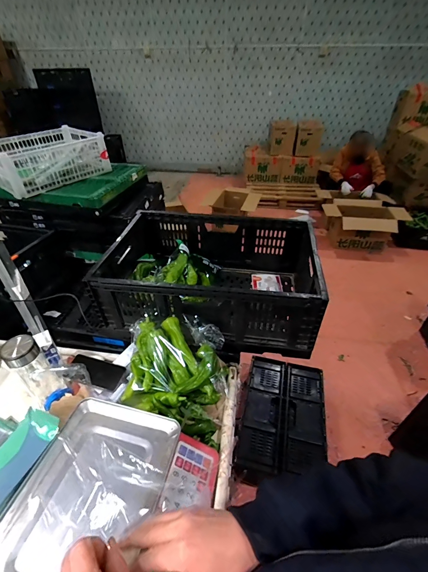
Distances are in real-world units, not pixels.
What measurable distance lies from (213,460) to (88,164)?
1.16 meters

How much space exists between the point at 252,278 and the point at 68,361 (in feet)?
2.12

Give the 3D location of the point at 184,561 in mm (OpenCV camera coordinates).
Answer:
(-31, 291, 298)

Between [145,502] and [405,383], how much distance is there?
5.649 ft

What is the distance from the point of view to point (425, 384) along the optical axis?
1.67 m

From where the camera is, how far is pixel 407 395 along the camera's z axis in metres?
1.60

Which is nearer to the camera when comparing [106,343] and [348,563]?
[348,563]

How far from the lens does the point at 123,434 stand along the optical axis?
1.859 ft

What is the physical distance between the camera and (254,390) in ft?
4.75

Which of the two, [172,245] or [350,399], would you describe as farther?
[350,399]

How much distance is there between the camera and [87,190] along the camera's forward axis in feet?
3.70

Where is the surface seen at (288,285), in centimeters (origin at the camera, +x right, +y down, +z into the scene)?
(25.8, -0.1, 98.1)

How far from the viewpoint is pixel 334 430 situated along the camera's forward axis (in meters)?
1.45

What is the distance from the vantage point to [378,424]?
146.5 cm

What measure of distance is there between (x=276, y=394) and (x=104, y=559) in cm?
124.1

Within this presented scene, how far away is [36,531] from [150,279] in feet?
1.92

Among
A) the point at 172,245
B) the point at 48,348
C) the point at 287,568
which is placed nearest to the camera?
the point at 287,568

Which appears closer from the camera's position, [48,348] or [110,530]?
[110,530]

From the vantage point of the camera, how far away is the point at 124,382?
69.9 centimetres

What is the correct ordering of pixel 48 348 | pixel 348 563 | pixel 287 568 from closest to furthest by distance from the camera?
1. pixel 348 563
2. pixel 287 568
3. pixel 48 348

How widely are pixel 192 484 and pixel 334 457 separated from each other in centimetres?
112.5

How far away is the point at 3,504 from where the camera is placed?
47.7 centimetres

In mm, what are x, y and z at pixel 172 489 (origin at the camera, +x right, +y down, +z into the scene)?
(-78, 377, 523)
